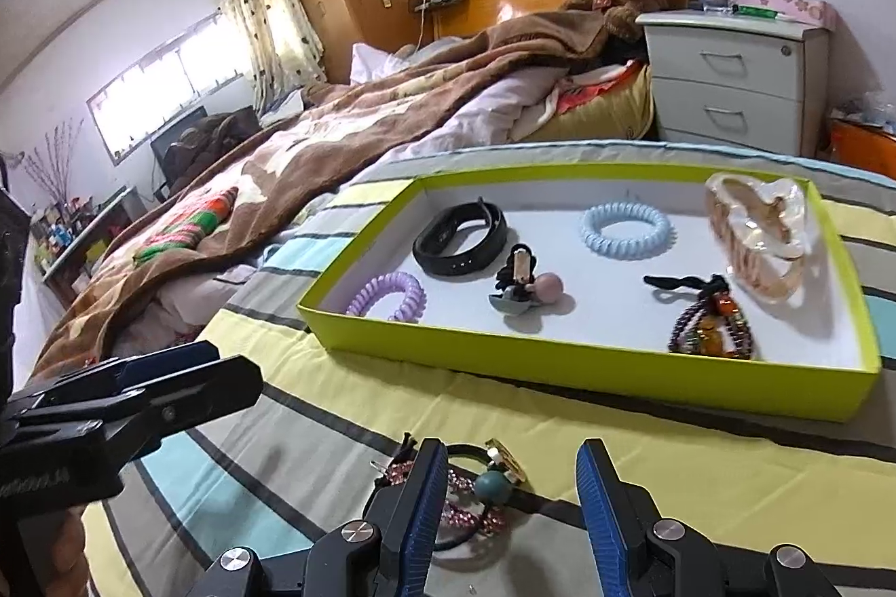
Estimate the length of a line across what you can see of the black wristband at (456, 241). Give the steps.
Actual span ≈ 5.9 cm
Endpoints: (413, 255), (506, 226)
Span in pixels = √((506 − 413)² + (255 − 226)²) = 97 px
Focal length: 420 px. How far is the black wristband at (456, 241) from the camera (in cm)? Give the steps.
Depth = focal length × actual span / span in pixels = 420 × 5.9 / 97 = 25.5 cm
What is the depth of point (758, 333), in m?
0.17
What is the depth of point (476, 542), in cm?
14.0
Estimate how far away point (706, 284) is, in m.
0.18
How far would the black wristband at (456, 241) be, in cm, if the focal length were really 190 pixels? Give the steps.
Depth = focal length × actual span / span in pixels = 190 × 5.9 / 97 = 11.6 cm
